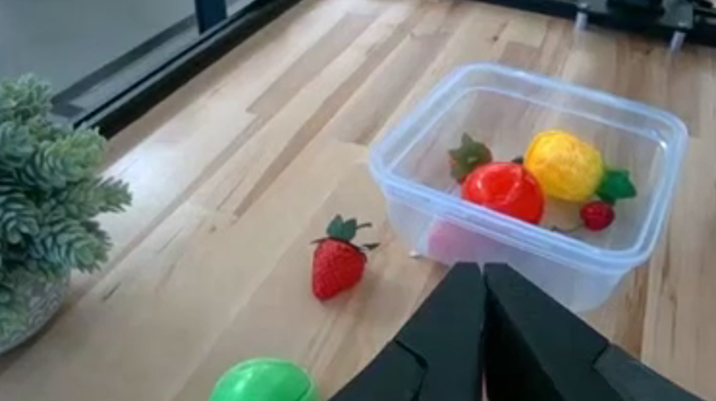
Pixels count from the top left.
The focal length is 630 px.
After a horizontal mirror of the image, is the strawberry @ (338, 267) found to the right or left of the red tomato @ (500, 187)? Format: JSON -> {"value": "right"}
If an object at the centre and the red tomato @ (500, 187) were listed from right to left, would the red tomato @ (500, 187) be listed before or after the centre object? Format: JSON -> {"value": "before"}
